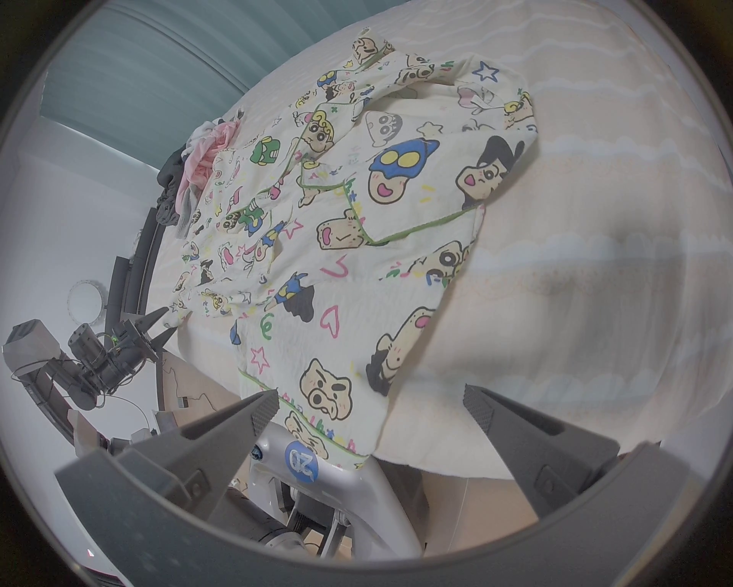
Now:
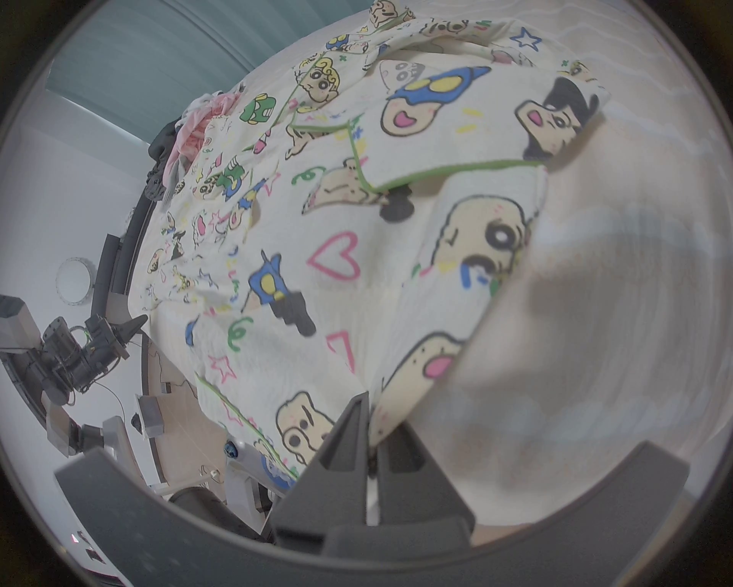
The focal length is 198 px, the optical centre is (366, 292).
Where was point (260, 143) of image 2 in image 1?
[274, 189]
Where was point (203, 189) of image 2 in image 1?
[226, 225]
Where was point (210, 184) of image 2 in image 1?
[233, 220]
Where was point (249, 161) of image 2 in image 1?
[267, 205]
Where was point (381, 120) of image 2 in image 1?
[369, 189]
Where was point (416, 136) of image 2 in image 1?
[394, 204]
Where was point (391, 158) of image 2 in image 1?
[376, 219]
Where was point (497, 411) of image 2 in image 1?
[447, 376]
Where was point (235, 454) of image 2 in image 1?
[260, 456]
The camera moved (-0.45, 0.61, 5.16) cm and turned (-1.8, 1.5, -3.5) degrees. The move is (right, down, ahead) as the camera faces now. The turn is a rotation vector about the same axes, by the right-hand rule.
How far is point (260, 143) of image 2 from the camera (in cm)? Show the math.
Match in image 1: (274, 189)
Lens distortion: too large to triangulate
Depth ≈ 14.4 cm
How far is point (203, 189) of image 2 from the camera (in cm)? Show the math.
Match in image 1: (226, 225)
Lens distortion: too large to triangulate
Depth ≈ 18.7 cm
